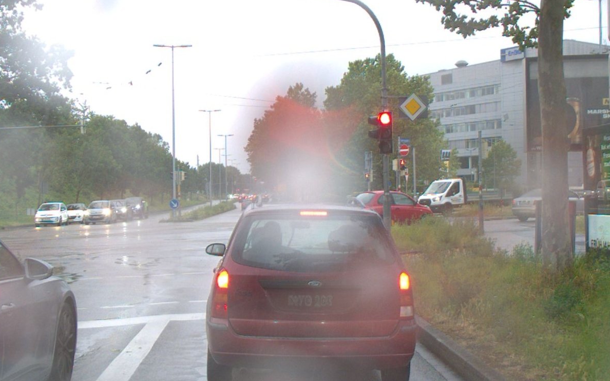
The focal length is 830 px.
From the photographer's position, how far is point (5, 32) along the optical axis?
2503 inches

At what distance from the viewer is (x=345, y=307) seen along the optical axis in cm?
610

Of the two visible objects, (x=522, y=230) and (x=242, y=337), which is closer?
(x=242, y=337)

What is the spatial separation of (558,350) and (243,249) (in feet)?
9.70

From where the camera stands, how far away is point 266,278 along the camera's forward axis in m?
6.09

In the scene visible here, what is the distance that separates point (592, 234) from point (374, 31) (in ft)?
33.9

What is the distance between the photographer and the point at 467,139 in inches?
287

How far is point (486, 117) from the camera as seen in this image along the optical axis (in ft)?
23.8

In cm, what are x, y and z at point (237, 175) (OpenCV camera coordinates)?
(-50, -11, 616)

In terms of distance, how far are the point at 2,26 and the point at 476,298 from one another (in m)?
62.5

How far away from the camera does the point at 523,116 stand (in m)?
7.22

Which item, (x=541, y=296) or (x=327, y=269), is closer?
(x=327, y=269)

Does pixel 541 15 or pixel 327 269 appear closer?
pixel 327 269

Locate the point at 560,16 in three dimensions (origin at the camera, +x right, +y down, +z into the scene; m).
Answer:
(2.15, -1.39, 7.06)

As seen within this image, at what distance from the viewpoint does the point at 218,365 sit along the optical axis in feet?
20.0

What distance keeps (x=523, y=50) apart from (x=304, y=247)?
2681 mm

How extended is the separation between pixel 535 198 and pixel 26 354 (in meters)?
4.37

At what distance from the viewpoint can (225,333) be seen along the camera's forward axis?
6.04 m

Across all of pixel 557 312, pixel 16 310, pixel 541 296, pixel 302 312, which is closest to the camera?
pixel 16 310

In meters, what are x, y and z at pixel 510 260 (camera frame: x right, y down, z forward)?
(3.29, 1.07, 13.38)

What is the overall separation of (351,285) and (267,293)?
2.05ft

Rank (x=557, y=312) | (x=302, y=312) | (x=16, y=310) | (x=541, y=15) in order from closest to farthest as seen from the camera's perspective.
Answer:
(x=16, y=310)
(x=302, y=312)
(x=541, y=15)
(x=557, y=312)

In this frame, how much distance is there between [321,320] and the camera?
6095mm
